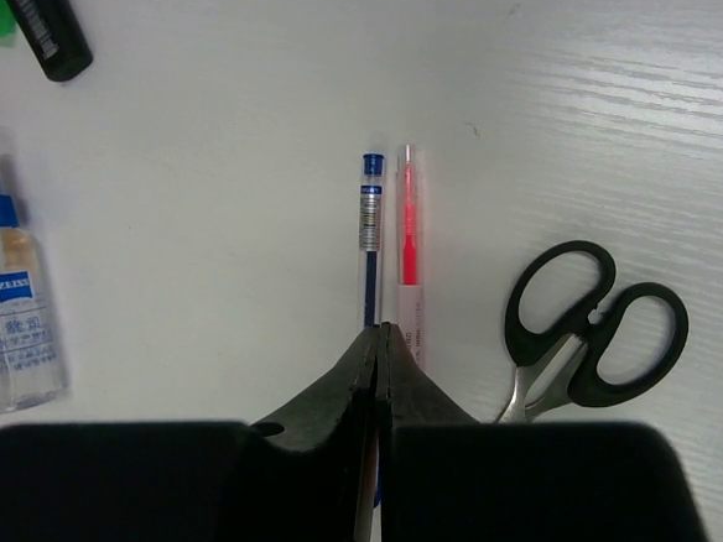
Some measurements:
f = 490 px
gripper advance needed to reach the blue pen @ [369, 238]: 5.5 centimetres.
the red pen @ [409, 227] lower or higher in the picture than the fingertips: Higher.
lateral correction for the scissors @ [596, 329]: Right.
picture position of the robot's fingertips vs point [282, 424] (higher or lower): Higher.
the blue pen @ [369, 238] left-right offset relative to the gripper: 0.6 centimetres left.
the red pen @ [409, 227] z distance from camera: 18.9 centimetres.
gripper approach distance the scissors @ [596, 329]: 1.3 centimetres.
